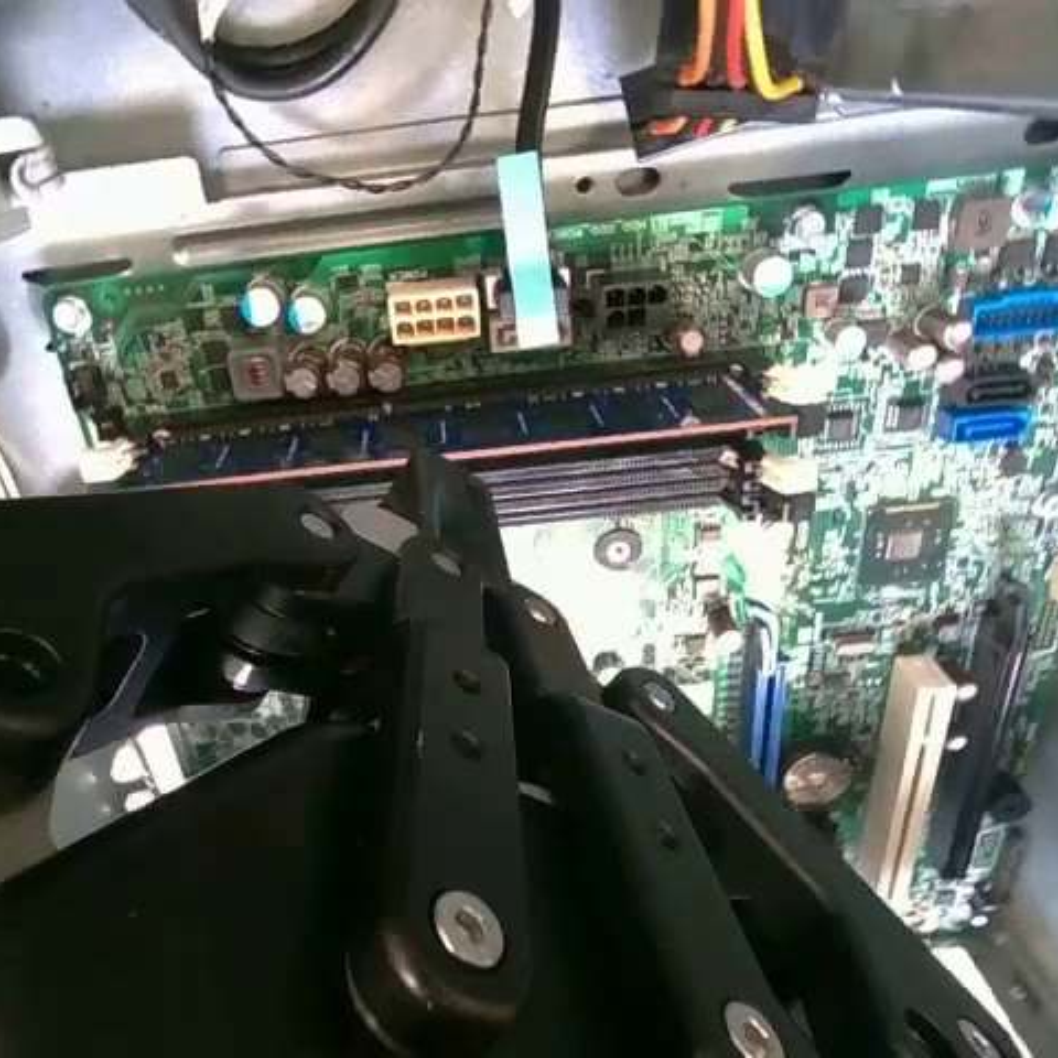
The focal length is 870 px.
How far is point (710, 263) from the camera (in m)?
0.184
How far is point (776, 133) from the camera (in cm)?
18.0
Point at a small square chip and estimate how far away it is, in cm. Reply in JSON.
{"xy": [907, 534], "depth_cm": 21.5}
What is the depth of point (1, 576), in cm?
7.6
